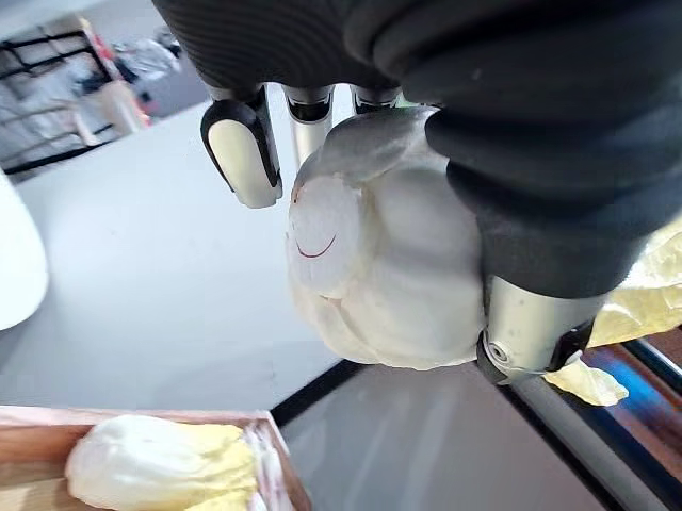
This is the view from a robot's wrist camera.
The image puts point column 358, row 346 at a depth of 9.7 cm.
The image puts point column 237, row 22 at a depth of 6.6 cm.
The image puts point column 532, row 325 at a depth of 7.4 cm.
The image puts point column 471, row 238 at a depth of 7.7 cm.
